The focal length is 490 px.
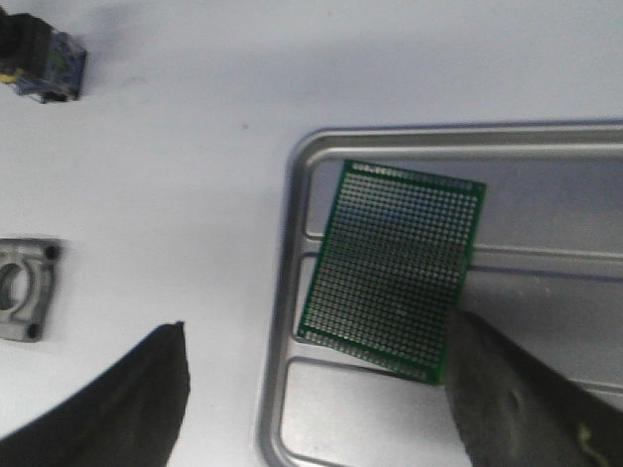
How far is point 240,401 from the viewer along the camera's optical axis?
21.3cm

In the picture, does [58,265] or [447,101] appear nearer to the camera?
[447,101]

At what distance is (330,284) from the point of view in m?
0.207

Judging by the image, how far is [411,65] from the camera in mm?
221

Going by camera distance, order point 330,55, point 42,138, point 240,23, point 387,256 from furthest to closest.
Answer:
point 42,138 → point 240,23 → point 330,55 → point 387,256

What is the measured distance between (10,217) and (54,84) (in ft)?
0.266

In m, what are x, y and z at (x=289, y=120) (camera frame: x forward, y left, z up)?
(0.236, 0.011, 0.055)

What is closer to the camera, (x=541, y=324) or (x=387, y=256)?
(x=541, y=324)

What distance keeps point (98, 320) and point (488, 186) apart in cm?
19.5

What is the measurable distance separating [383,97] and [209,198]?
97mm

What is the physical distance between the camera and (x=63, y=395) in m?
0.244

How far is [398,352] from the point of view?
19.3 centimetres

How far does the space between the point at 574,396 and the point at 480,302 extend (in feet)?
0.365

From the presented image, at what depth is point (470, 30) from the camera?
0.705 feet

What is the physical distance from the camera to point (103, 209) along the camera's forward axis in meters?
0.262

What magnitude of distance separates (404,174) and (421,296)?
5.2 centimetres

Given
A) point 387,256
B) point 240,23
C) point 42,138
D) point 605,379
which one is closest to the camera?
point 605,379

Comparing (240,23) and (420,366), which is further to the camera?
(240,23)

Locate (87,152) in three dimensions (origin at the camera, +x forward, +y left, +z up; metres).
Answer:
(0.275, 0.126, 0.046)

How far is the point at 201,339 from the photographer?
0.742ft

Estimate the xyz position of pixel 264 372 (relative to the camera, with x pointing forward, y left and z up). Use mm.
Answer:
(211, 20, -59)

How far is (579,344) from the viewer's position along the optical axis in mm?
175

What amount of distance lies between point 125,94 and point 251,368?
0.169 m
